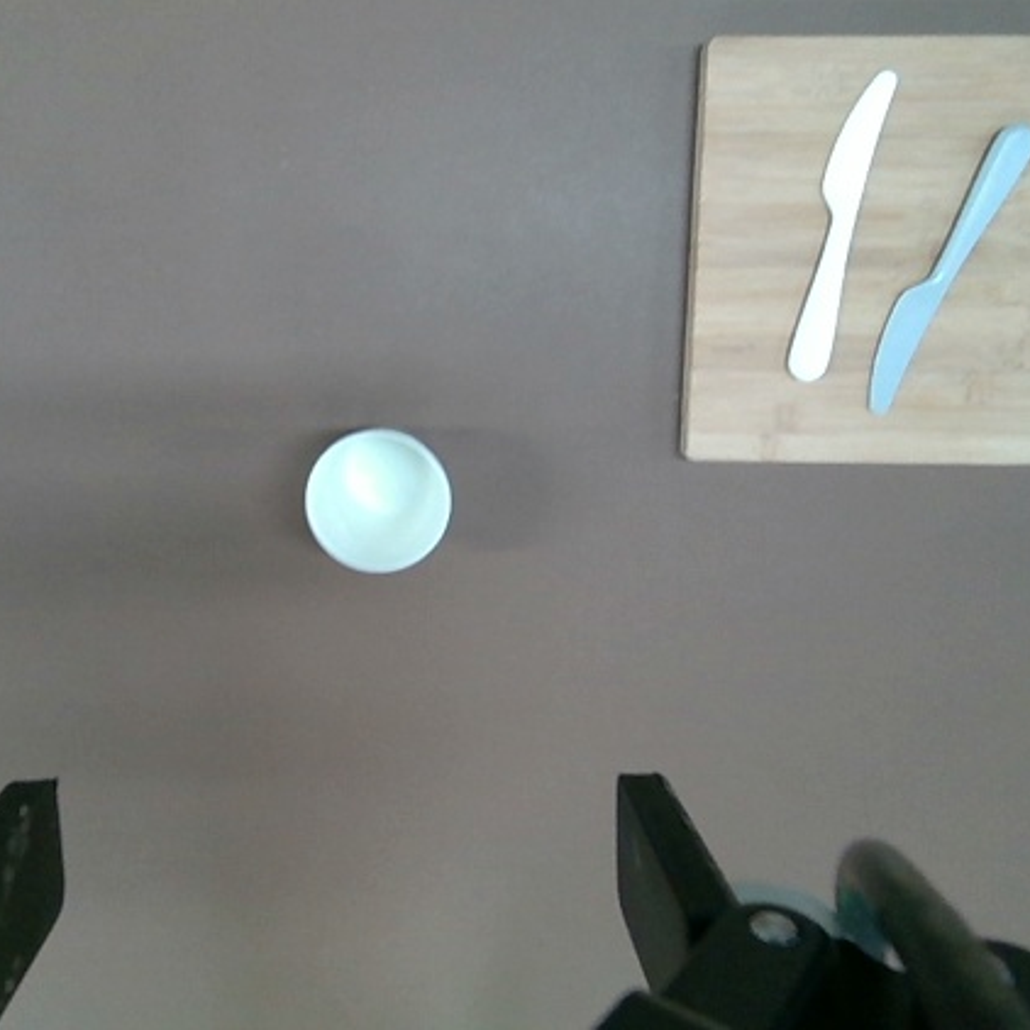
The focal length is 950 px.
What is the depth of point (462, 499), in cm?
58.4
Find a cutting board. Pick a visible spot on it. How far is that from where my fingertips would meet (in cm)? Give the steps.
Where the fingertips would meet: pixel (338, 792), depth ≈ 16.4 cm
Cutting board: pixel (1016, 381), depth ≈ 55.3 cm
Forward = object depth - fingertip depth = 55.3 - 16.4 = 38.9 cm
Right of the fingertips ≈ 37.4 cm
Down from the fingertips ≈ -9.9 cm
Distance = sqrt(forward^2 + right^2 + down^2) = sqrt(38.9^2 + 37.4^2 + (-9.9)^2) = 54.9 cm
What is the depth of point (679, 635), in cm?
59.3
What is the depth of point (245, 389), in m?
0.576
